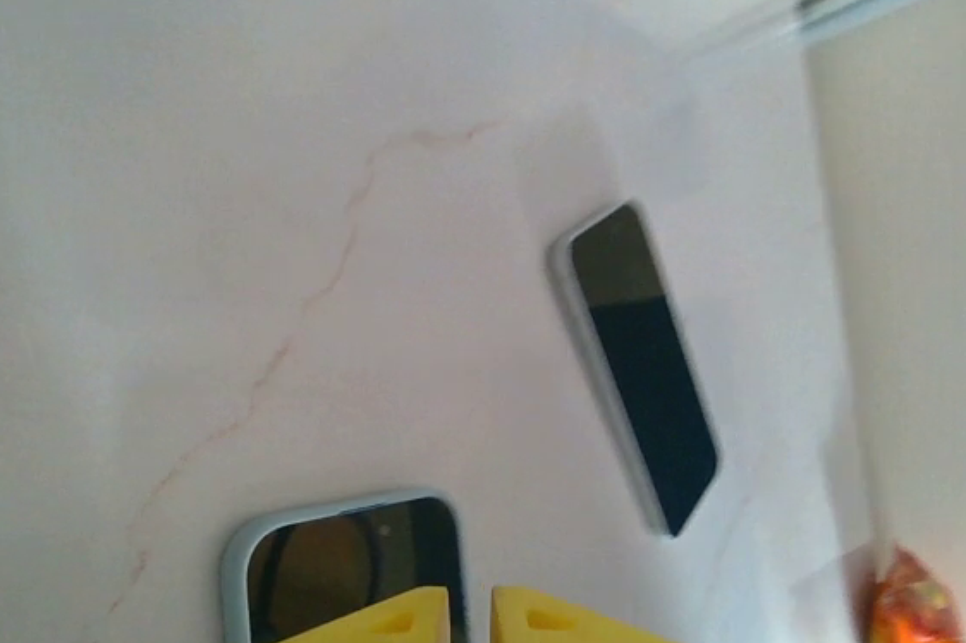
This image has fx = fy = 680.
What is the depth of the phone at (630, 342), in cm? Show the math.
True span ≈ 14.7 cm
Opposite edges: (588, 221), (690, 516)
Span in pixels = √((690 − 588)² + (516 − 221)²) = 312 px
Distance = focal length × true span ÷ span in pixels = 680 × 14.7 ÷ 312 = 32.0 cm
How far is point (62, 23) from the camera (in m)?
0.156
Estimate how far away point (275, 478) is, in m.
0.181
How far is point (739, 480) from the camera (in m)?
0.378
